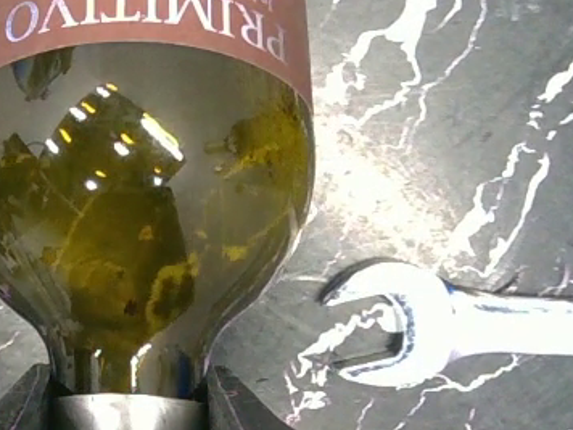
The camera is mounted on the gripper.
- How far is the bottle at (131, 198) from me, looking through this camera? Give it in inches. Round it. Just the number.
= 4
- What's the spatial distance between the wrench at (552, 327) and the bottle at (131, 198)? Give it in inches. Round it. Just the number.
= 7
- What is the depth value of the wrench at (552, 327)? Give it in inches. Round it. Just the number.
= 10
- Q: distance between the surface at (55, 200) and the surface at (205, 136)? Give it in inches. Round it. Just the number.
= 1
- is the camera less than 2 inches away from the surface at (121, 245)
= no
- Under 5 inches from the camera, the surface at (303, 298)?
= no
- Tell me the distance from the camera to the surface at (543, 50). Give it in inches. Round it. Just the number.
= 10
